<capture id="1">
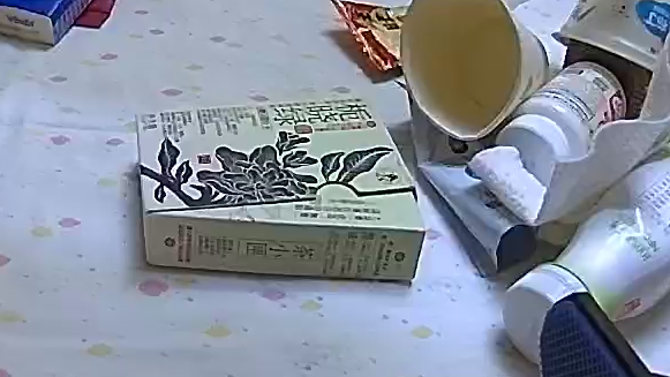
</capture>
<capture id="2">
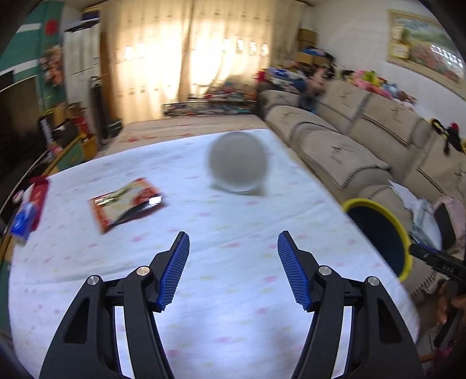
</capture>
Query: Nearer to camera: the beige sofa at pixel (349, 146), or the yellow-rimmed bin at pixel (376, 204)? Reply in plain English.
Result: The yellow-rimmed bin is the nearer one.
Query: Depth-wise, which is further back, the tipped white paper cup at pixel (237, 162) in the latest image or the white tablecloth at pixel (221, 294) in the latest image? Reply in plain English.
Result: The tipped white paper cup, it's more distant.
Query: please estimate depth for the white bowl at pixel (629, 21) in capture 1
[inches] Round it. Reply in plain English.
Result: Looks like 15 inches.
